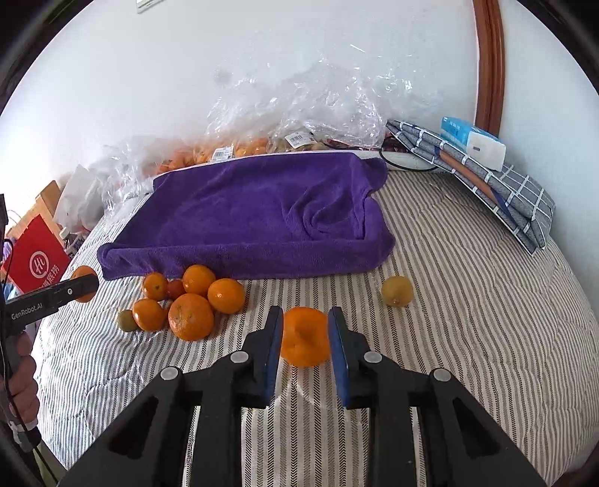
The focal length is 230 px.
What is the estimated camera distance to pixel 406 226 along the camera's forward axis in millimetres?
254

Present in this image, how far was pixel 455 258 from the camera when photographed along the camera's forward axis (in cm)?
21.2

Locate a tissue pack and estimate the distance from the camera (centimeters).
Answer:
(472,144), 27.8 centimeters

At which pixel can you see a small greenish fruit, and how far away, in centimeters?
(126, 320), 17.5 centimeters

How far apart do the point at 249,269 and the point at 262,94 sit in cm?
39.2

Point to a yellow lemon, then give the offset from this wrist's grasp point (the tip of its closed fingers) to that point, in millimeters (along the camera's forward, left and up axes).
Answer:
(397,290), offset (43, -74, 8)

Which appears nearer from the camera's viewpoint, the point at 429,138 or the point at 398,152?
the point at 429,138

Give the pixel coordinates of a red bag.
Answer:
(37, 262)

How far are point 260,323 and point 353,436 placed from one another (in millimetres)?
117

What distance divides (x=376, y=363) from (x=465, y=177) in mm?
317

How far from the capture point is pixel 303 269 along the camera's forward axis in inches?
8.15

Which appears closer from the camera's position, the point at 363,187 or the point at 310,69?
the point at 363,187

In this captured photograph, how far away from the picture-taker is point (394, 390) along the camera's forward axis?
6.0 cm

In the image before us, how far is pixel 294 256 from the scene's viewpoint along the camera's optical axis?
0.200 meters

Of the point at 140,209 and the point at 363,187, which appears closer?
the point at 363,187

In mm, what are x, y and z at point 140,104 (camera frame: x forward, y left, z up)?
(388, 422, 389)

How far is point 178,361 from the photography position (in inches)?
6.36

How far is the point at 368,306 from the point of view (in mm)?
188

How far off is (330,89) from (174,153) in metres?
0.370

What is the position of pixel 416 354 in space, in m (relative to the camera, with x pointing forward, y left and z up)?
(0.152, -0.087, -0.077)

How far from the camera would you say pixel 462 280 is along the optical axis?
0.627ft
